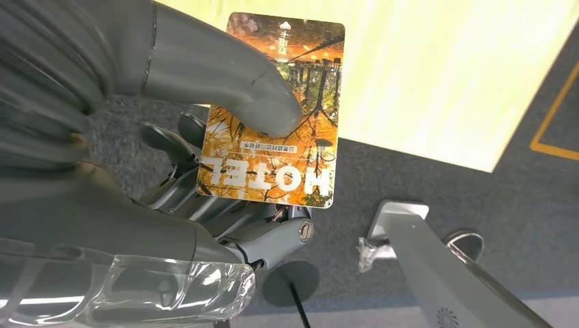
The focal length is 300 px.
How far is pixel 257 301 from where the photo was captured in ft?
4.89

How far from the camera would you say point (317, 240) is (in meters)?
1.42

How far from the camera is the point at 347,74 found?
0.964ft
